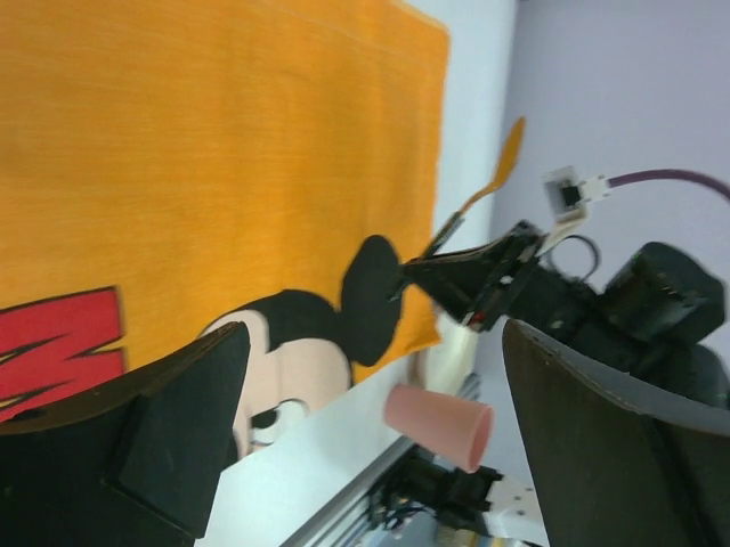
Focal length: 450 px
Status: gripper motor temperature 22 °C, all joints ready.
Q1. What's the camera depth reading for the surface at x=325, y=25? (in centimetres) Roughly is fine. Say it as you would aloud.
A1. Thirty-seven centimetres

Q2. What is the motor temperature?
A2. The gripper motor temperature is 22 °C.

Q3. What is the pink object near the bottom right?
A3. It looks like a pink cup lying on its side.

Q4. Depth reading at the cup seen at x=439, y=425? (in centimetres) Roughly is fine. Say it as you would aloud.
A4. Fifty-six centimetres

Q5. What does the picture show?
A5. A wrist camera view shows an orange cloth with a cartoon print on a white surface, with a robot arm and a pink cup to the right.

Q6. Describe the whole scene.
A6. An orange cloth printed with a cartoon face and red lettering is spread over a white surface, with dark gripper fingers in the foreground. On the right, a black robot arm holds a utensil with an orange end, and a pink cup lies on its side below it. The background at the right is plain grey.

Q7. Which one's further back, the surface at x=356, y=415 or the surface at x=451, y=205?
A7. The surface at x=451, y=205

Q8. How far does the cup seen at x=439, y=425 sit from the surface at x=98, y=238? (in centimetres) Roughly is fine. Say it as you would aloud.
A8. Forty-five centimetres

